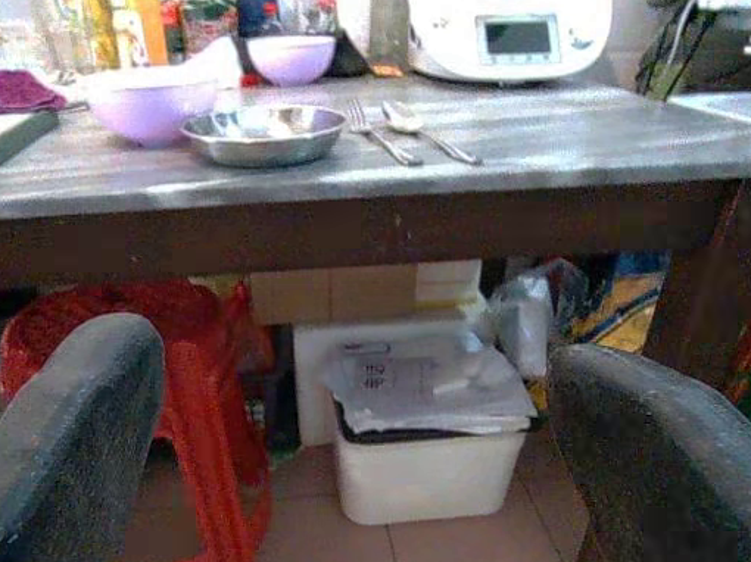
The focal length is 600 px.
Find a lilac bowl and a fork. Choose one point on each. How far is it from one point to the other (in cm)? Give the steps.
Lilac bowl: at (286, 61), depth ≈ 90.7 cm
Fork: at (361, 127), depth ≈ 65.3 cm
Offset across the image ≈ 20.6 cm
Depth offset = 90.7 - 65.3 = 25.4 cm
Total distance = √(offset across the image² + depth offset²) = √(20.6² + 25.4²) = 32.7 cm
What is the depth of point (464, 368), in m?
1.019
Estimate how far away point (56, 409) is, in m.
0.070
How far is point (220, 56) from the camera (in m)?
0.951
